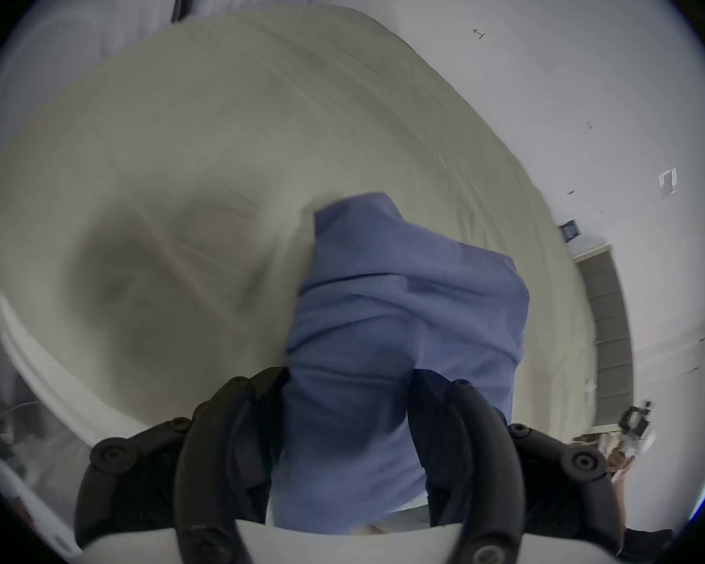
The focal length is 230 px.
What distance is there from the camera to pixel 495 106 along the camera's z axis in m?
0.70

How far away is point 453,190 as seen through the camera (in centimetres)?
29.9

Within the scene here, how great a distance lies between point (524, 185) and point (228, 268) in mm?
986

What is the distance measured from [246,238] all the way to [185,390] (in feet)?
0.34

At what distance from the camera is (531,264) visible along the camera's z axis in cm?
42.3

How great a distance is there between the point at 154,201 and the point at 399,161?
25.2 centimetres

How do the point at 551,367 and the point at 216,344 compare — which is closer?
the point at 216,344

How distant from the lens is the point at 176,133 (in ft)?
0.41

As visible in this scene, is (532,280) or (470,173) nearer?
(470,173)

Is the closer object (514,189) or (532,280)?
(532,280)

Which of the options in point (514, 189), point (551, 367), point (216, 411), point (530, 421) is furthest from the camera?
point (514, 189)

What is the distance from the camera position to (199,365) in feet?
0.36

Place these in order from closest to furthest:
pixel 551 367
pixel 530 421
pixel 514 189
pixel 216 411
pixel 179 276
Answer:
pixel 216 411 → pixel 179 276 → pixel 530 421 → pixel 551 367 → pixel 514 189

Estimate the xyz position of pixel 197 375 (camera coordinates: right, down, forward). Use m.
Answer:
(-0.089, 0.054, 0.108)

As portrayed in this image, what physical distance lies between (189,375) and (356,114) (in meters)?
0.31

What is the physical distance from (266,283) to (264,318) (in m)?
0.02

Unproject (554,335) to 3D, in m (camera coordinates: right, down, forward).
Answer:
(0.499, 0.137, 0.431)

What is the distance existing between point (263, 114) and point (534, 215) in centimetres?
82.6

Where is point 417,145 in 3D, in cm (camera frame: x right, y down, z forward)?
(9.2, -19.2, 28.7)

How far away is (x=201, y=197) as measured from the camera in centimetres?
13.2

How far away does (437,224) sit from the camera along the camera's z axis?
25.3 cm

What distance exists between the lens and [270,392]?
89 millimetres

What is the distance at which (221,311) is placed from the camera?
0.409 ft
